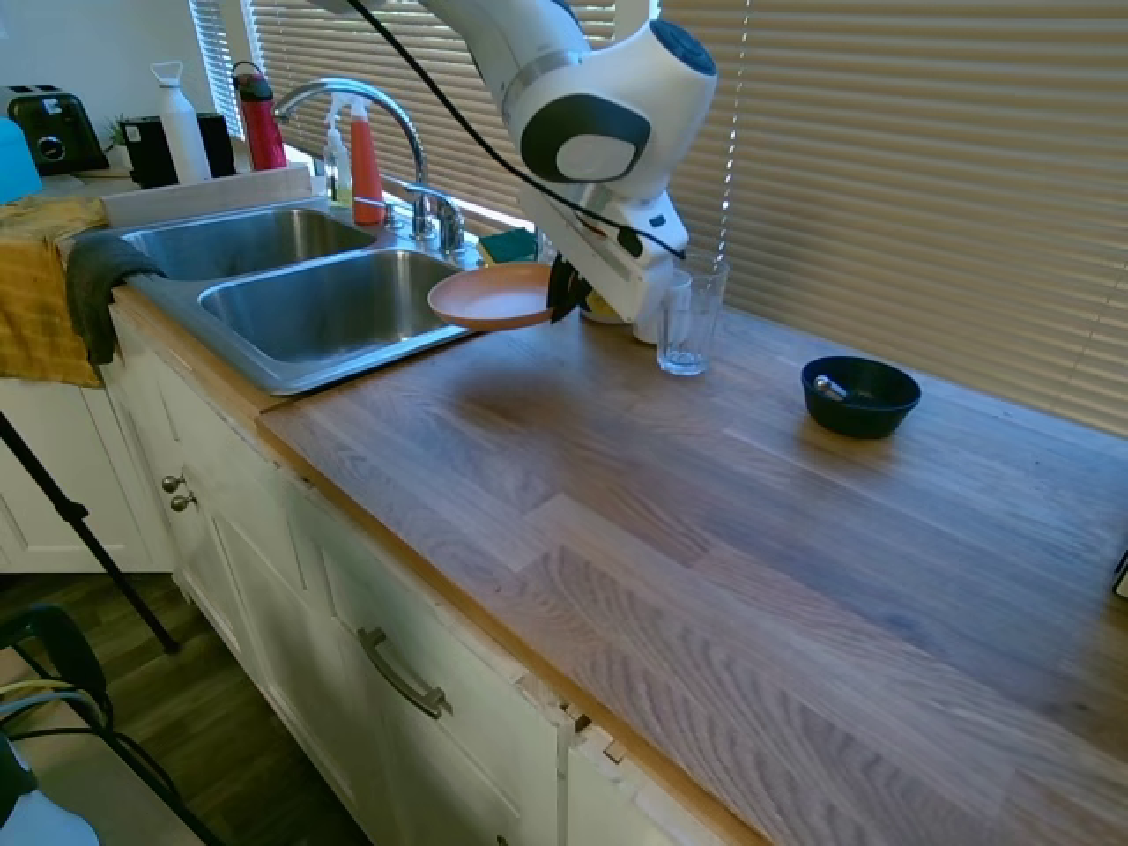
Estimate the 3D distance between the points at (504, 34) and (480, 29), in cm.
2.2
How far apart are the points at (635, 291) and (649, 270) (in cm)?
3.1
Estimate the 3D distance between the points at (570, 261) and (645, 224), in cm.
12.4
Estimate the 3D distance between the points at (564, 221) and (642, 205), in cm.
10.6
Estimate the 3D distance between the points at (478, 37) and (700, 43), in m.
0.183
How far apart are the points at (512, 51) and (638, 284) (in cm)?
23.4
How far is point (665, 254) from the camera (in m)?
0.656
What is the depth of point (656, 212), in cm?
66.2
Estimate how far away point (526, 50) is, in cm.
55.1
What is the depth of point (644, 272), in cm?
66.6
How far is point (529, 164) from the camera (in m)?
0.567
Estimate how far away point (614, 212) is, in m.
0.644
